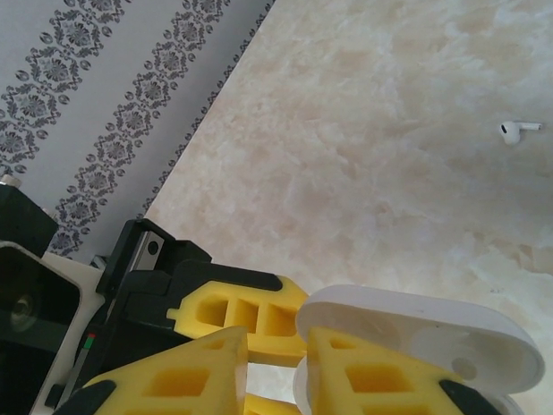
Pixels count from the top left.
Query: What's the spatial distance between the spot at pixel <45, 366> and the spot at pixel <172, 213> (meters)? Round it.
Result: I get 0.48 meters.
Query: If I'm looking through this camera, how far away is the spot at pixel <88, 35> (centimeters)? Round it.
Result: Approximately 51 centimeters.
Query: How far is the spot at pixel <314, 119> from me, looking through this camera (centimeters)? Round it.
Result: 47 centimeters or so.
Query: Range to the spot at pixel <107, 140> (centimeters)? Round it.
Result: Estimated at 58 centimeters.
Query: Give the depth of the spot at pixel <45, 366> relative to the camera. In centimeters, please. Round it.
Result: 10 centimeters or so.
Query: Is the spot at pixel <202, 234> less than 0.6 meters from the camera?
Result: Yes.
